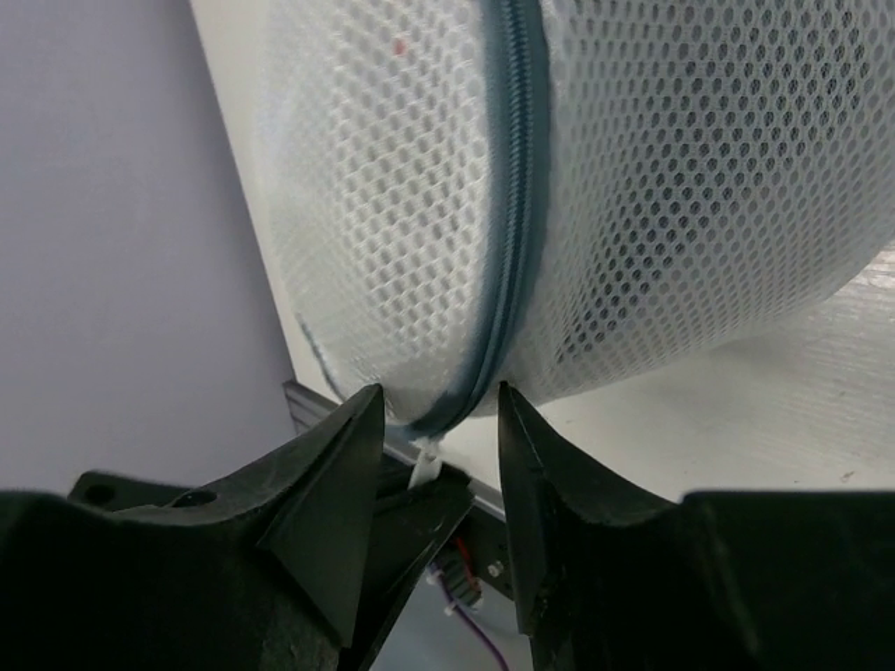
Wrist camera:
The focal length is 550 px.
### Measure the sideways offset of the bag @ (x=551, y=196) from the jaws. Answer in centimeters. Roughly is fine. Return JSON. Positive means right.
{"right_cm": 2}

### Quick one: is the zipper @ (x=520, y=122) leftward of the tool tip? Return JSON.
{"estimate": false}

